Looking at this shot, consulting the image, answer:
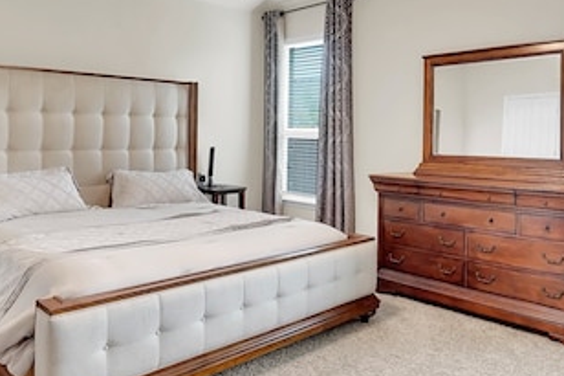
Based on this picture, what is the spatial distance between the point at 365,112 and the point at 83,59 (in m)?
2.48

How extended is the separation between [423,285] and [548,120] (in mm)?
1466

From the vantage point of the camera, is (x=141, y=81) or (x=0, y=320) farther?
(x=141, y=81)

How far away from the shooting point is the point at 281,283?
305 centimetres

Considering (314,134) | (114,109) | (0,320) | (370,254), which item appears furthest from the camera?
(314,134)

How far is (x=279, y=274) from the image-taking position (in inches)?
120

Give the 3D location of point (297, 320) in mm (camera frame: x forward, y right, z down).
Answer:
(3187, 98, 740)

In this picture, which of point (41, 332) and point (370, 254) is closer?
point (41, 332)

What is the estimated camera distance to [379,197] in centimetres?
430

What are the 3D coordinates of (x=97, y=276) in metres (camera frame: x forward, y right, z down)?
(2.49, -0.80, 0.38)

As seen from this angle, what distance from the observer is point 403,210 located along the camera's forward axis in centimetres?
412

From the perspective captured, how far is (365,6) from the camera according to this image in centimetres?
483

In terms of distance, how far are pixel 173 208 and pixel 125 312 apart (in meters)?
1.80

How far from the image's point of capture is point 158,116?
495cm

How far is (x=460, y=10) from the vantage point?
4154mm

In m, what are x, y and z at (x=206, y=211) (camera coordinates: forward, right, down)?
(4.01, -0.54, 0.16)

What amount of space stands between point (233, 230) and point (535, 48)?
2.43 meters

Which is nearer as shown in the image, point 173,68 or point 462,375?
point 462,375

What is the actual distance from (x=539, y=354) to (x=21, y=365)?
266cm

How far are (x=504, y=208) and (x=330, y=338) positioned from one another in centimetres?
140

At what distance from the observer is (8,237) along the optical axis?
3.20 m

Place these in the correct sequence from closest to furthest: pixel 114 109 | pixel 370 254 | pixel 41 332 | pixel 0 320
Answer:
pixel 41 332 < pixel 0 320 < pixel 370 254 < pixel 114 109

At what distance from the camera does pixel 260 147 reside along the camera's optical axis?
19.4 feet
